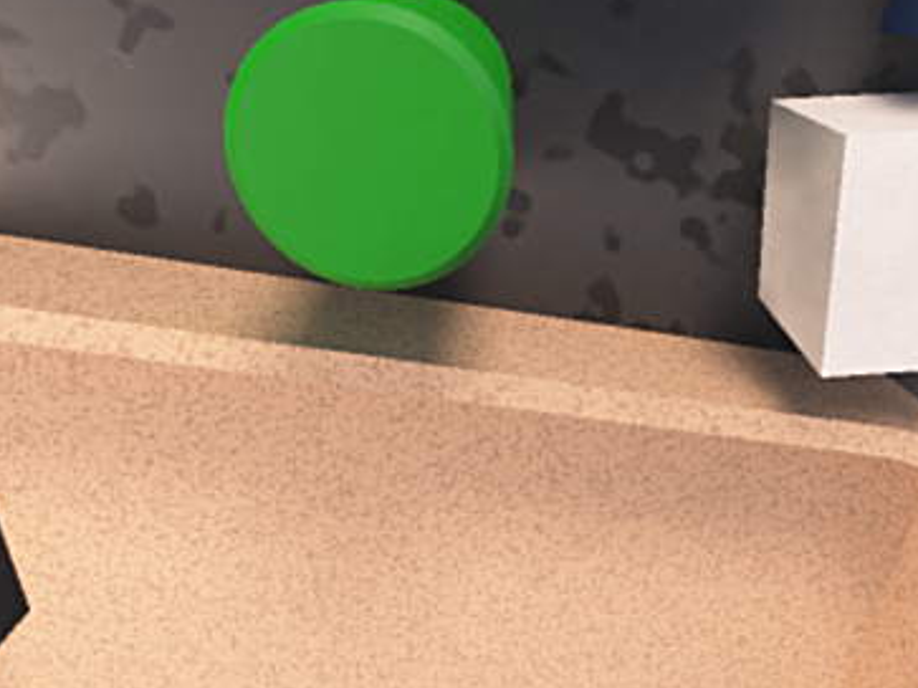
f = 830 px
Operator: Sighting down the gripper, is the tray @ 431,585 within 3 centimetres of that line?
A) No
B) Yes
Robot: A
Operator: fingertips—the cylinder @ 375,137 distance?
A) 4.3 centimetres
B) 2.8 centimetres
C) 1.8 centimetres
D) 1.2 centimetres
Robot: A
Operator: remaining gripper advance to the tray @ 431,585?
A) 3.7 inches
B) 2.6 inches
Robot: B
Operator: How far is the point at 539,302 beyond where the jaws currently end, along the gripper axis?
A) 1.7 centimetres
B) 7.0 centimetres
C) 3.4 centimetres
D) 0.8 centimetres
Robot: B
